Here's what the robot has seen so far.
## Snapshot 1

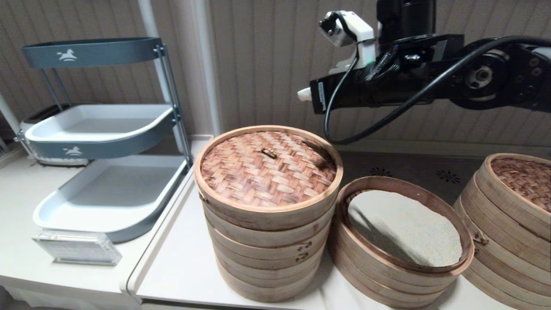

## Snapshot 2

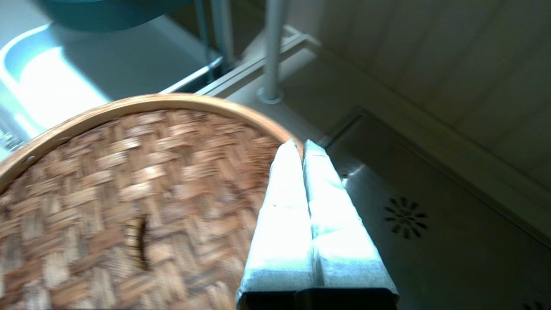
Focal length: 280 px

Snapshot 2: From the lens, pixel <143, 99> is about 26.4 cm away.
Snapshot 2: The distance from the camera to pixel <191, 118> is 27.1 cm.
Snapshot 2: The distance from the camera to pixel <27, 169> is 22.6 cm.
